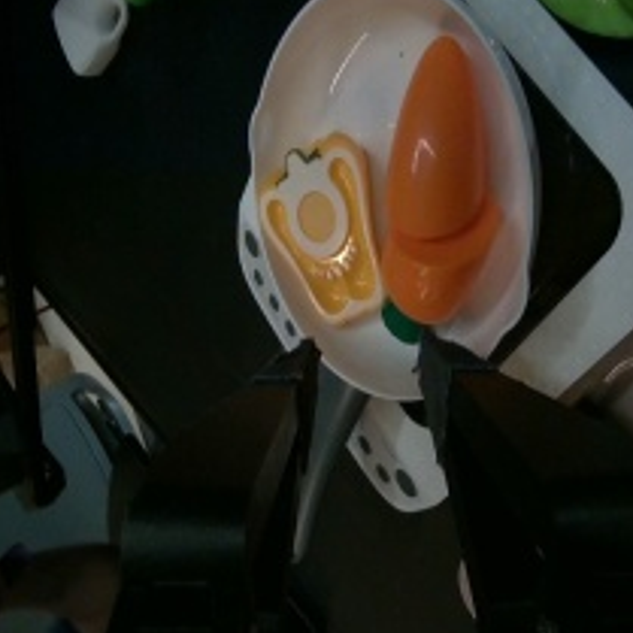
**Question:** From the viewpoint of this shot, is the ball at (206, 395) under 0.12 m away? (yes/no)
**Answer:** ball not found

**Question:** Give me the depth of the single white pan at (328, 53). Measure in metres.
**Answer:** 0.171

